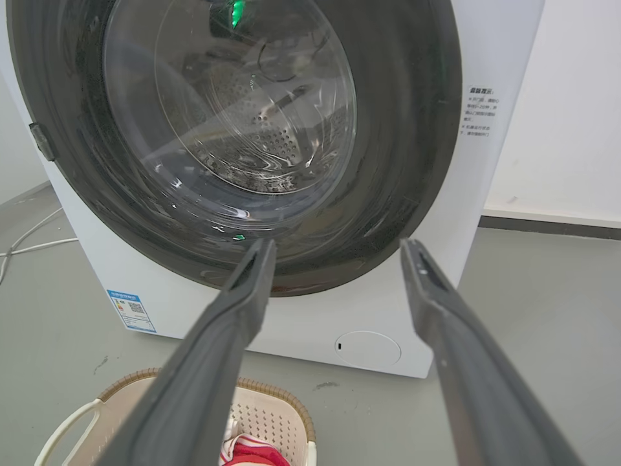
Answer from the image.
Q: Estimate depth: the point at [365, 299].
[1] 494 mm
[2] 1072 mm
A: 1
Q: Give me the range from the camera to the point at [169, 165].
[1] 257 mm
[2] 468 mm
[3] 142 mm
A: 2
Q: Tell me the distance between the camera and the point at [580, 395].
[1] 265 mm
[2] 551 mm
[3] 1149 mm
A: 2
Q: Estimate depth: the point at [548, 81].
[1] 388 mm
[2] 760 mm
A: 2
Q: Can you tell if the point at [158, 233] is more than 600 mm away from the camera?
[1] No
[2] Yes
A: 1
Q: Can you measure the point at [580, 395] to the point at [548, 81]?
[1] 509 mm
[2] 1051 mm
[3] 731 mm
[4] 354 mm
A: 3
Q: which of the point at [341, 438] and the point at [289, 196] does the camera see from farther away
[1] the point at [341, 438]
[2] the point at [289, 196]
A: 1
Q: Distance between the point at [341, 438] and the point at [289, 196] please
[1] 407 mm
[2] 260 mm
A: 1
